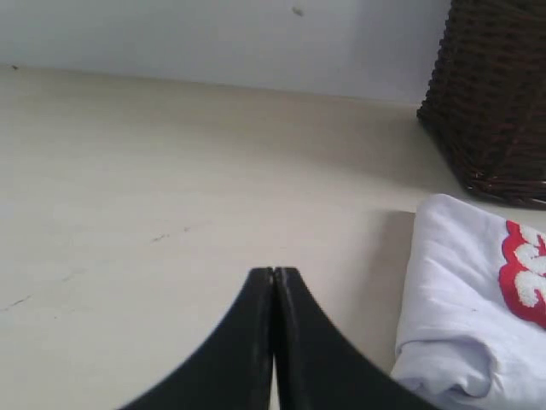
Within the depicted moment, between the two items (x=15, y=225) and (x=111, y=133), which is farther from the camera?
(x=111, y=133)

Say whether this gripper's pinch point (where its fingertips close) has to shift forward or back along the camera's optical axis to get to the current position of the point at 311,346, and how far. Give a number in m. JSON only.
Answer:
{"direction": "back", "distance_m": 0.043}

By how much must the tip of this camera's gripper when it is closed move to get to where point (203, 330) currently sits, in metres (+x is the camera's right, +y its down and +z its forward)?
(-0.050, 0.071, 0.182)

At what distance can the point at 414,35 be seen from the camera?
25.00 inches

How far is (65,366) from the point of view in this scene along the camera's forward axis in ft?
0.876

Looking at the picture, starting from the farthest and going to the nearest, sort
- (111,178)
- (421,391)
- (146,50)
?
(146,50) → (111,178) → (421,391)

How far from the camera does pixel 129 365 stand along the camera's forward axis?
273 mm

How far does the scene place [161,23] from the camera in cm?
60.7

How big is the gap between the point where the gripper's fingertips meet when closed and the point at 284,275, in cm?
1.4

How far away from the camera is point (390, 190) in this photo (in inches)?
19.07

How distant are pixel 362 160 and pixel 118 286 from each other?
1.090 feet

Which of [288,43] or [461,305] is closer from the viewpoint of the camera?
[461,305]

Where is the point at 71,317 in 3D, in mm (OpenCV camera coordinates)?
(-140, 92, 296)

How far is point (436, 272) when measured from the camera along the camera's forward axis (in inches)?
13.12

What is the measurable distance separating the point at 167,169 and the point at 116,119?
0.428ft

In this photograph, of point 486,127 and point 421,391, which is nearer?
point 421,391

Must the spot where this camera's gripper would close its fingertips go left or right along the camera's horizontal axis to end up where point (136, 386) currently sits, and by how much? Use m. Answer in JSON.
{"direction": "left", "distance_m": 0.085}

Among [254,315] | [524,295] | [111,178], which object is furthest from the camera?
[111,178]

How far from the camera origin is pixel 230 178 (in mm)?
462

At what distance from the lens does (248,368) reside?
0.228 ft

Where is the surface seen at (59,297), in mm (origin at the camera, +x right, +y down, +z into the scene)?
(-154, 81, 308)

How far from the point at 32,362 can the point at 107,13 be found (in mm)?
490

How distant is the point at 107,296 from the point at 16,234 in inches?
4.21

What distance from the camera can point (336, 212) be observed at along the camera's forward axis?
0.436 meters

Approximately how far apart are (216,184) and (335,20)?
32.9 centimetres

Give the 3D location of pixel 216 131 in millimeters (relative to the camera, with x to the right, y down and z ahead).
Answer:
(-71, -70, 544)

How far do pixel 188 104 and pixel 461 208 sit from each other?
1.255 feet
